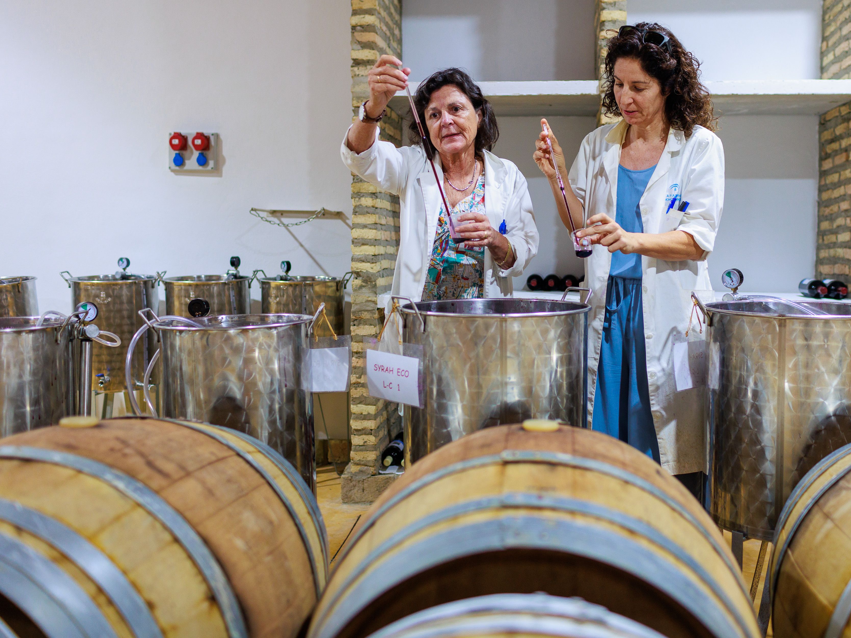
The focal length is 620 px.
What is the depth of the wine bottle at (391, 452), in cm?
313.3
